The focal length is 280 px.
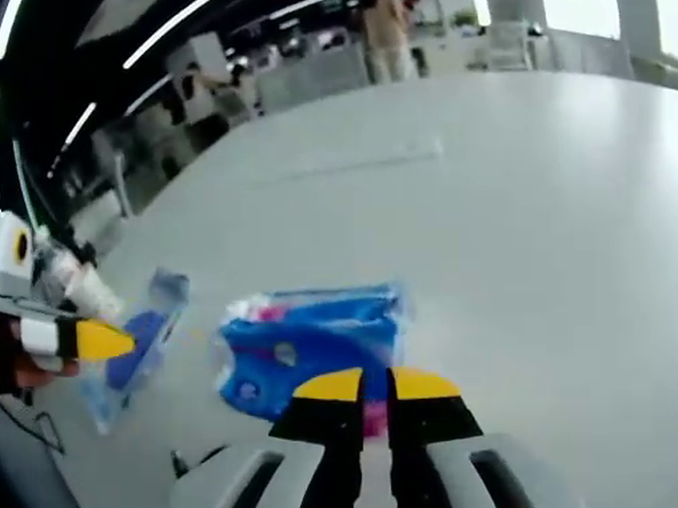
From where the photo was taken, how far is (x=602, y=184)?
0.667ft

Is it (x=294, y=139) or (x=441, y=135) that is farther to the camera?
(x=294, y=139)

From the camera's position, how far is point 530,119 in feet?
1.16

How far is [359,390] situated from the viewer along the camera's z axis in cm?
9.1

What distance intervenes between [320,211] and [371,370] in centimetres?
21.2

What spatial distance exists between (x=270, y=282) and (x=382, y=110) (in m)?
0.48

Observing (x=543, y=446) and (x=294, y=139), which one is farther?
(x=294, y=139)

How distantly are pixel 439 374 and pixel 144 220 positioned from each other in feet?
2.30

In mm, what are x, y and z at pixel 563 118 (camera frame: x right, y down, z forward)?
(382, -234, 330)

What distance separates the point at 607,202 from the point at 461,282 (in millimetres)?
194

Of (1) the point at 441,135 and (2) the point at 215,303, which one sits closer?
(2) the point at 215,303

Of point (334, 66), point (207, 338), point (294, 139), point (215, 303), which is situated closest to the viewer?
point (207, 338)

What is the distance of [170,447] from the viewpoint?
15.9 centimetres

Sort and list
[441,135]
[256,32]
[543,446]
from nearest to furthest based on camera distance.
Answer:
[543,446] → [441,135] → [256,32]

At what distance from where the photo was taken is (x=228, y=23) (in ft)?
8.39

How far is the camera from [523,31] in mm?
1724

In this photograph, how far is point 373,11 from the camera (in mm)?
1759

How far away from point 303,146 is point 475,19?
10.920ft

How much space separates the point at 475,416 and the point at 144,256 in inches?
20.56

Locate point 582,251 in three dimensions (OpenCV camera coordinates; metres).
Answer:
(0.196, 0.000, 0.167)

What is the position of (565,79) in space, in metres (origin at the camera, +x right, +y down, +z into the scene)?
(0.637, -0.503, 0.497)

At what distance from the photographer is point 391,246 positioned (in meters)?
0.25

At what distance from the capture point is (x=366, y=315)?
7.53 inches
